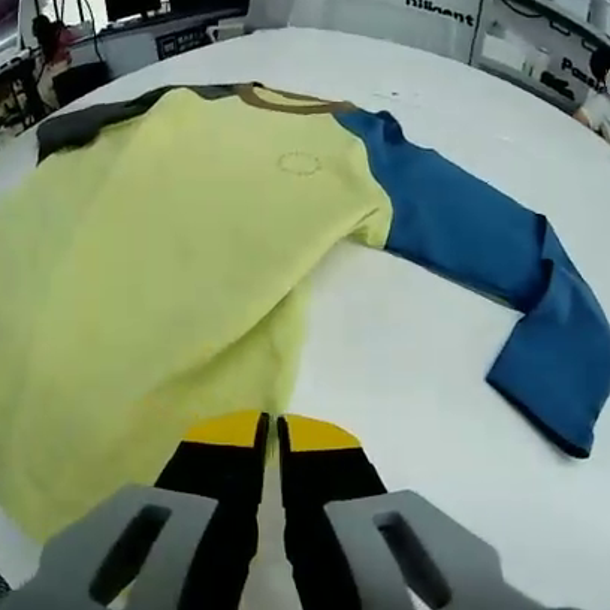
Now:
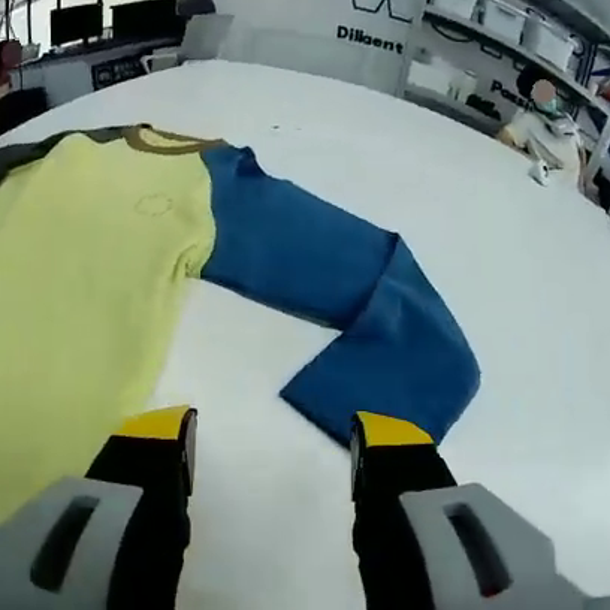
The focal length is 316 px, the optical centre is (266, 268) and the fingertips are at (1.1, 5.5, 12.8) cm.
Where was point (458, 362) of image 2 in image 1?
[608, 354]
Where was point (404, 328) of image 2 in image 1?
[573, 314]
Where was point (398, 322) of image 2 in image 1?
[569, 308]
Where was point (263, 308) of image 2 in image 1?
[447, 283]
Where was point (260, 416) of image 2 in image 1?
[469, 404]
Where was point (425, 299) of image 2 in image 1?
[582, 287]
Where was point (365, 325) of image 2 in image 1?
[546, 308]
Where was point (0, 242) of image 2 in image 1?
[106, 205]
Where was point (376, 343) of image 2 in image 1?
[555, 328]
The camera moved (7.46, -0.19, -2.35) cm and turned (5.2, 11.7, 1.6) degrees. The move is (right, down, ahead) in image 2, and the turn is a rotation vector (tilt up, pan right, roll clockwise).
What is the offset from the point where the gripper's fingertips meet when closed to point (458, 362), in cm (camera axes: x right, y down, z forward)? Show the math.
In image 1: (608, 354)
Lens distortion: too large to triangulate
Depth ≈ 16.4 cm
Right of the camera ≈ 11.9 cm
Down from the camera ≈ 5.8 cm
Offset = (right, down, depth) - fingertips = (11.9, 5.8, 16.4) - (1.1, 5.5, 12.8) = (10.8, 0.3, 3.6) cm
Between the fingers? no
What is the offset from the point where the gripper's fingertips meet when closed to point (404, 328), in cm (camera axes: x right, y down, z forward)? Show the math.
In image 1: (573, 314)
Lens distortion: too large to triangulate
Depth ≈ 17.6 cm
Right of the camera ≈ 8.3 cm
Down from the camera ≈ 3.6 cm
Offset = (right, down, depth) - fingertips = (8.3, 3.6, 17.6) - (1.1, 5.5, 12.8) = (7.2, -1.9, 4.8) cm
Between the fingers? no
